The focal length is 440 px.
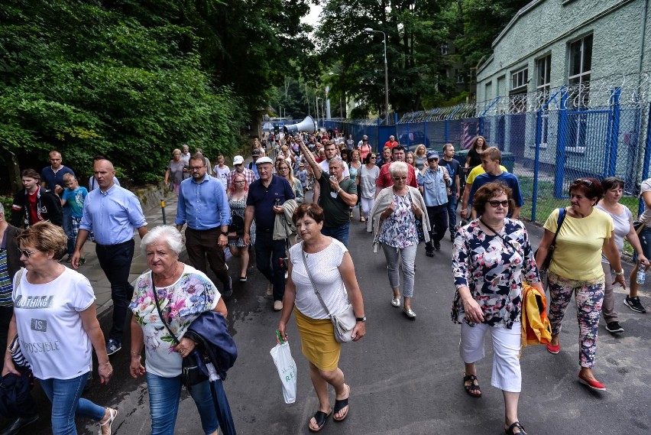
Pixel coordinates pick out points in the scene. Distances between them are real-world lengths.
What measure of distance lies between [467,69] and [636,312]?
1683 inches

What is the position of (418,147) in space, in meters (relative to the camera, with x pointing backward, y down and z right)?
(-9.46, -1.50, 2.00)

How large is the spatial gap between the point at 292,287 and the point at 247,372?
1375 mm

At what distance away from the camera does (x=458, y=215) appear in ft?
33.9

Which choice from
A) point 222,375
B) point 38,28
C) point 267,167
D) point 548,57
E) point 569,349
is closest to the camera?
point 222,375

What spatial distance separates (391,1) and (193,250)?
35472mm

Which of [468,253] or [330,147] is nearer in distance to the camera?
[468,253]

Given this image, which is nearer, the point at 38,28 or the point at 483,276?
the point at 483,276

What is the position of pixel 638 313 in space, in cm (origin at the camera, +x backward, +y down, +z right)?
(-493, 107, 351)

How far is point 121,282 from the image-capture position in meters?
4.59

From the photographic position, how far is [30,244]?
2652 millimetres

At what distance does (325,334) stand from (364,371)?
1.12m

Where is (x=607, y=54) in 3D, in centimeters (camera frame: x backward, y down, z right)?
(-1178, -437, 755)

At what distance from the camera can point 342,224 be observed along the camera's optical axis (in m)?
5.54

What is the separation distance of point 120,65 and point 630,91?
41.0ft

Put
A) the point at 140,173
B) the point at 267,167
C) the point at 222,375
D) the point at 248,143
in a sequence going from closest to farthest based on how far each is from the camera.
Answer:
the point at 222,375 < the point at 267,167 < the point at 140,173 < the point at 248,143

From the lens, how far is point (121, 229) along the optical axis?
4582 mm

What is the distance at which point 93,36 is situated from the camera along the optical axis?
1031 cm

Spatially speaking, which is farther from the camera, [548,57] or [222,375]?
[548,57]

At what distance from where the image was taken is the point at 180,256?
8.29 meters

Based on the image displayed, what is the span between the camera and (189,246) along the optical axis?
5.62 metres

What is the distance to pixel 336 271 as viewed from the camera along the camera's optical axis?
313 cm

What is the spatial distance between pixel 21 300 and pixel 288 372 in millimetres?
1778
